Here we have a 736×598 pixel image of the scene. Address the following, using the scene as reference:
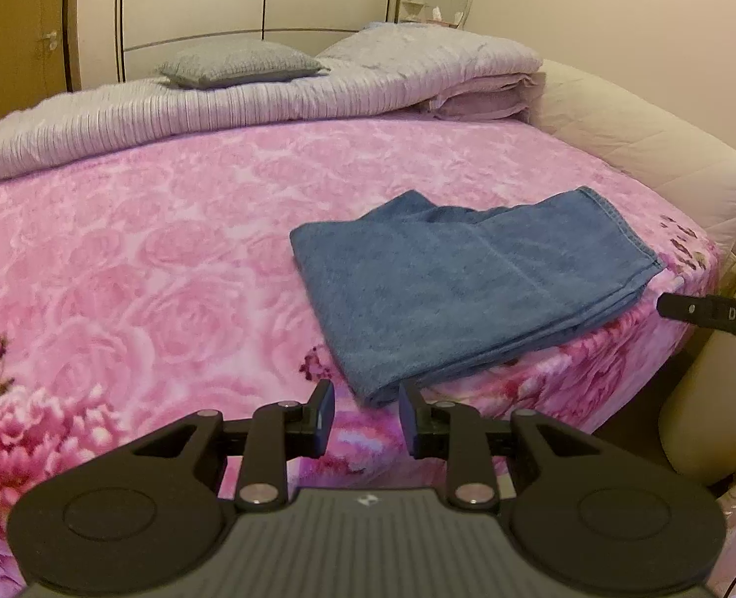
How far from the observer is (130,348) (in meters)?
0.279

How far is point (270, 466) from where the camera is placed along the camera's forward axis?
74mm

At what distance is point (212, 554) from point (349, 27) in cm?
227.7

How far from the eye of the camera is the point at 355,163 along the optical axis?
653 mm

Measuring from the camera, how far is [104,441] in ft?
0.683

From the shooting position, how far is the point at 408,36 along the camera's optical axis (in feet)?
3.358

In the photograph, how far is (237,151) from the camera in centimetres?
66.3

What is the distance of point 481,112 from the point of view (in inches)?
40.75

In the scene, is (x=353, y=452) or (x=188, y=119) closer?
(x=353, y=452)

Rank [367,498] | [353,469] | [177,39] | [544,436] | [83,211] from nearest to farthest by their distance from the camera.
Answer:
[367,498], [544,436], [353,469], [83,211], [177,39]

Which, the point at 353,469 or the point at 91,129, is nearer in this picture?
the point at 353,469

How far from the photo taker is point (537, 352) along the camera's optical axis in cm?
32.5

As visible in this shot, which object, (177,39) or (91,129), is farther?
(177,39)

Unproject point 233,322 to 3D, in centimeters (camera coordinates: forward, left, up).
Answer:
(31.9, 12.1, -2.1)

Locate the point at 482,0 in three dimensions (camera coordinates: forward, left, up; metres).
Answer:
(1.190, -0.507, 1.332)

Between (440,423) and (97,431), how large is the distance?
0.260m

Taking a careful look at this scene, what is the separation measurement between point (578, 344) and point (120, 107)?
980mm

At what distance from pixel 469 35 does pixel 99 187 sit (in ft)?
3.723

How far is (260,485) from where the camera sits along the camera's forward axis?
0.221 feet

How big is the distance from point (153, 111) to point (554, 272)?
33.63 inches

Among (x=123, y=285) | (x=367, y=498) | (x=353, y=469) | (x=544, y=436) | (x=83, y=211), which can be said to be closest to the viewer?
(x=367, y=498)

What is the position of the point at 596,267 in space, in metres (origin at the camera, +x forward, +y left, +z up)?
(0.389, -0.279, 0.039)

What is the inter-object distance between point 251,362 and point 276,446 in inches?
8.54
